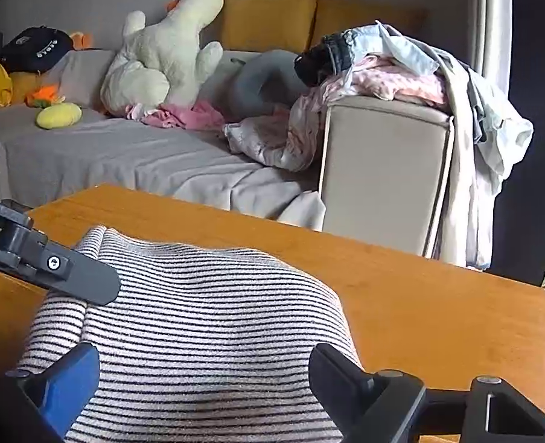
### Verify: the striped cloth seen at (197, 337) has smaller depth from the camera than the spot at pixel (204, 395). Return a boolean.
false

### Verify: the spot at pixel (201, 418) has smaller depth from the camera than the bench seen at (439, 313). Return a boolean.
true

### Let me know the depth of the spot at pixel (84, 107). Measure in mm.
1837 millimeters

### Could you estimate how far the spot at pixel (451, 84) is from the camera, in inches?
32.4 inches

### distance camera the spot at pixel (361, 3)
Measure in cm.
149.0 centimeters

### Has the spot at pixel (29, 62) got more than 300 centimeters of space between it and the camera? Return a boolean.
false

